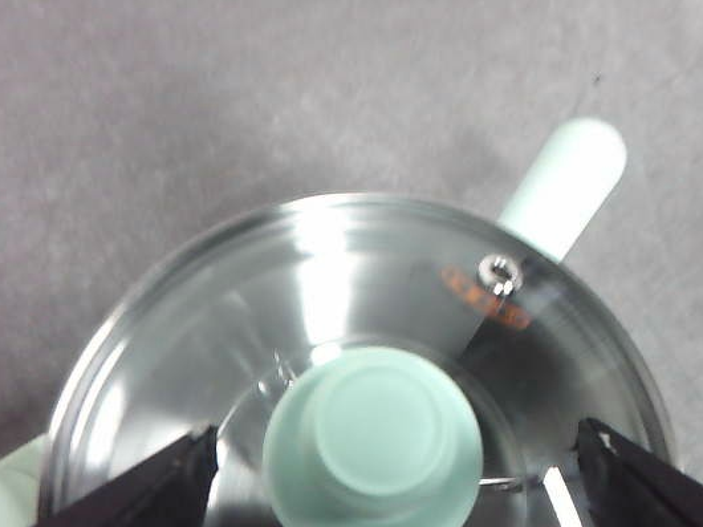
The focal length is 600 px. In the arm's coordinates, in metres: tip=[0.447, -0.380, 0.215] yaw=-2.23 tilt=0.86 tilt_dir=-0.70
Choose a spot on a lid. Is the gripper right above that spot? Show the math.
Lid: pixel (304, 282)
Where the gripper would land: (403, 440)
Error right in the picture ≈ -0.028 m
Error up in the picture ≈ 0.057 m
Picture right, in the arm's axes = (cos(yaw), sin(yaw)) = (cos(-2.23), sin(-2.23)) = (-0.612, -0.790)
Picture up, in the arm's axes = (-sin(yaw), cos(yaw)) = (0.790, -0.612)
Move = error right × picture right + error up × picture up = -0.028 × (-0.612, -0.790) + 0.057 × (0.790, -0.612) = (0.062, -0.013) m
New position = tip + move = (0.447, -0.380) + (0.062, -0.013) = (0.509, -0.393) m
Length of the move = √(0.062² + (-0.013)²) = 0.063 m
Lined up (within 0.02 m)? 0.063 ≥ 0.02, so no
